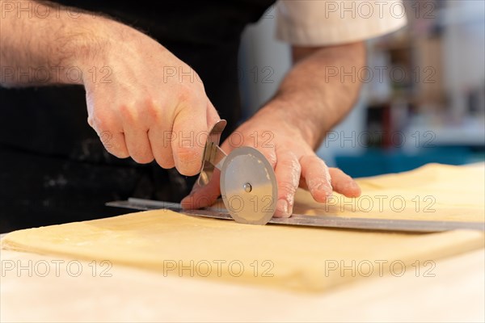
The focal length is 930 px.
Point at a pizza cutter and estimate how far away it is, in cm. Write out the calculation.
Position in the image: (241, 179)
Edge pixels: (208, 134), (269, 220)
Apparent span = √((269 - 208)² + (220 - 134)²) = 105 px
Real span ≈ 8.3 cm
Distance = focal length · real span / apparent span = 930 · 8.3 / 105 = 73.5 cm
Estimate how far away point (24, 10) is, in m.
0.868
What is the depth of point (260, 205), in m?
0.729
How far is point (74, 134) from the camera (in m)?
0.984
